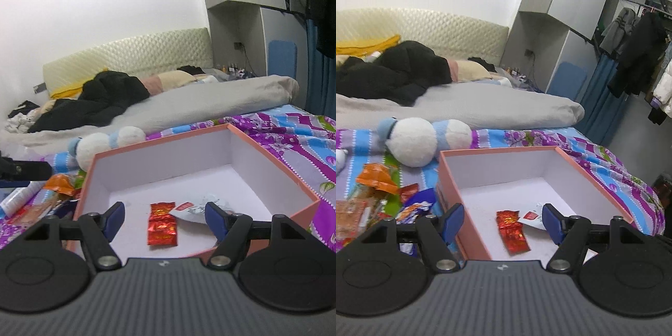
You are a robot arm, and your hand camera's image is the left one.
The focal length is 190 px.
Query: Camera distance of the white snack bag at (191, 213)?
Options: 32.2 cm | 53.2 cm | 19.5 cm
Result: 32.2 cm
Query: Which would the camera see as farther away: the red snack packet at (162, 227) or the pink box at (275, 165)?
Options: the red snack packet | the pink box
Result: the red snack packet
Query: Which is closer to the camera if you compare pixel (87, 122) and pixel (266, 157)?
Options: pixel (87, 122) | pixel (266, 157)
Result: pixel (266, 157)
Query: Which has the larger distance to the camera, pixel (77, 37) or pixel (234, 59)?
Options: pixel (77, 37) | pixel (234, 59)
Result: pixel (234, 59)
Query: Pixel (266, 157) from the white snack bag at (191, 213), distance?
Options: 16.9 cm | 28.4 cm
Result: 16.9 cm
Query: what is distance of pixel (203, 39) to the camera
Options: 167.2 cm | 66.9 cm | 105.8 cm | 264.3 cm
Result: 167.2 cm
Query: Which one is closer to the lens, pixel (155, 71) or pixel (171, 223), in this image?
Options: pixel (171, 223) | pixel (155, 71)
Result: pixel (171, 223)
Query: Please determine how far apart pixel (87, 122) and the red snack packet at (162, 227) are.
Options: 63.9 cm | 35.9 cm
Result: 63.9 cm
